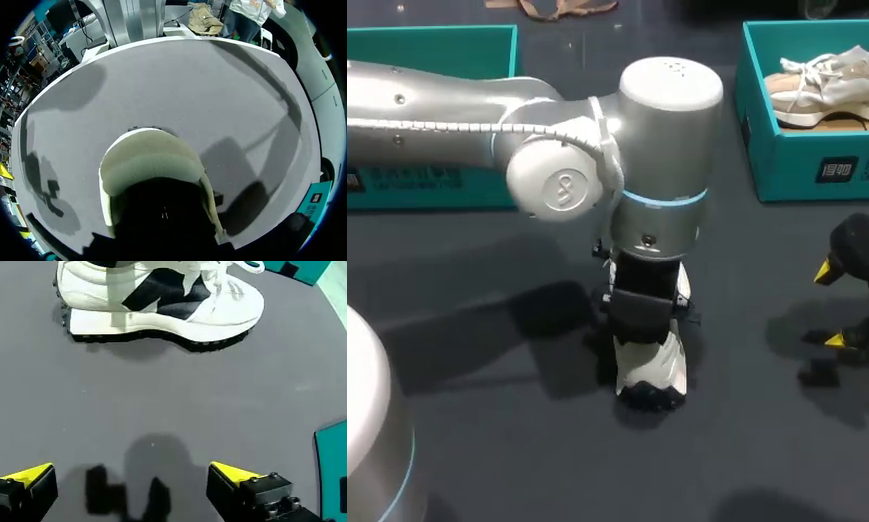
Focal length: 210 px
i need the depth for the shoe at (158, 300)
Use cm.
22.0
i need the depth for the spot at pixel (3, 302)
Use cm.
25.2
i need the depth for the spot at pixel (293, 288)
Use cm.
45.0
